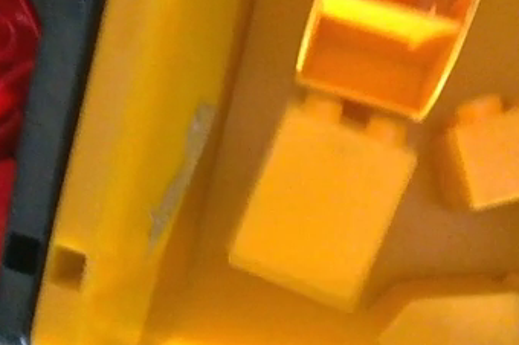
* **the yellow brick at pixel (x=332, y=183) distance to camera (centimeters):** 13.8
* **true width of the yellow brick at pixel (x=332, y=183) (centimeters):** 3.2
